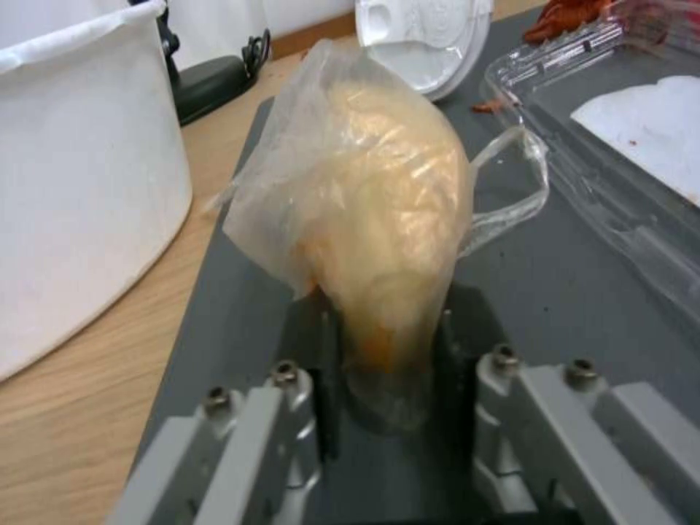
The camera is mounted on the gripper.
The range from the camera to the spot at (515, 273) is 5 inches.
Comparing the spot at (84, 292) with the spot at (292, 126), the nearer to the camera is the spot at (292, 126).
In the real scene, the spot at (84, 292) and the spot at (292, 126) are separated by 5 inches, point to point.
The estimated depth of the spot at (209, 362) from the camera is 6 inches.
